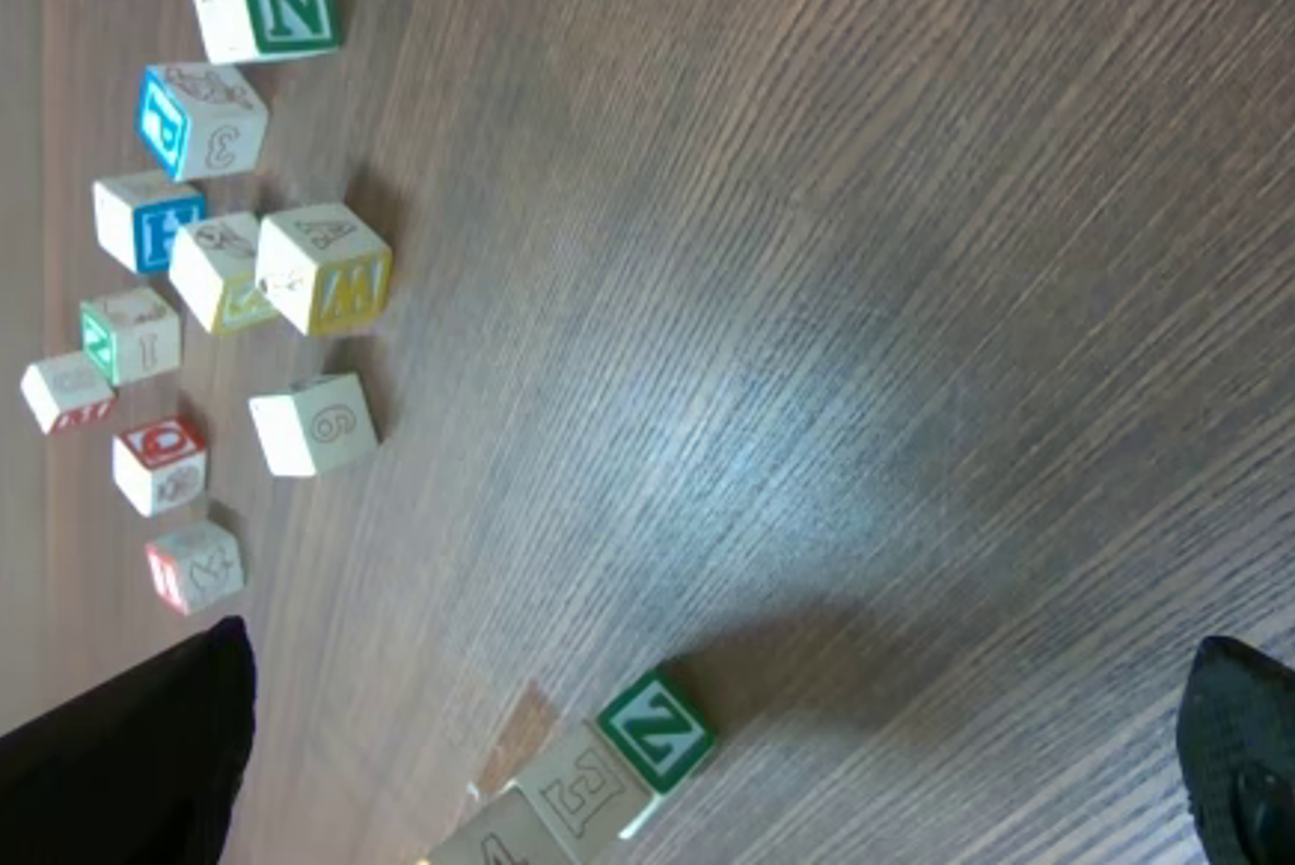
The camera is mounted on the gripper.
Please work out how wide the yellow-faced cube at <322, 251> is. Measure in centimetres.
Approximately 4.3 cm

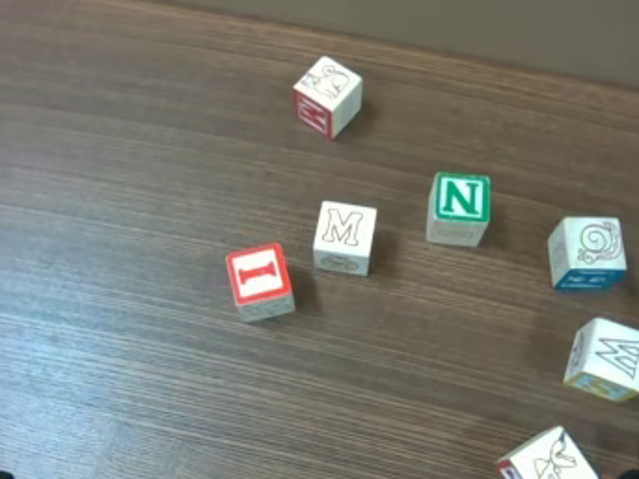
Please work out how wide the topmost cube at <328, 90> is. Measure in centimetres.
Approximately 4.2 cm

